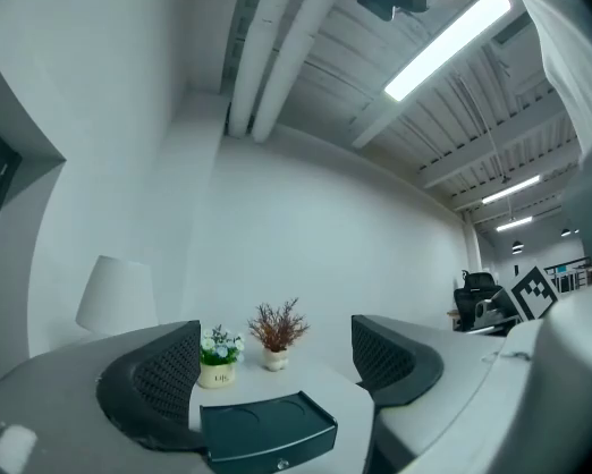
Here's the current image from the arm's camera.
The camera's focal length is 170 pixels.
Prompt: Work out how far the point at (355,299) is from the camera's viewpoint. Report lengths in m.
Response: Close to 1.567 m.

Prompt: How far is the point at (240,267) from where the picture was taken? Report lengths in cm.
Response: The depth is 117.3 cm.

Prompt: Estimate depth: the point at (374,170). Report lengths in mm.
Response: I'd estimate 2137 mm.

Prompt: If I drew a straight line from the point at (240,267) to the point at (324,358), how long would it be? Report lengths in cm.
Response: Straight line: 106.7 cm.

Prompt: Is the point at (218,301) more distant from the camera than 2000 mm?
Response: no

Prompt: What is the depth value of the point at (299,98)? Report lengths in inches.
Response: About 58.7 in from the camera.

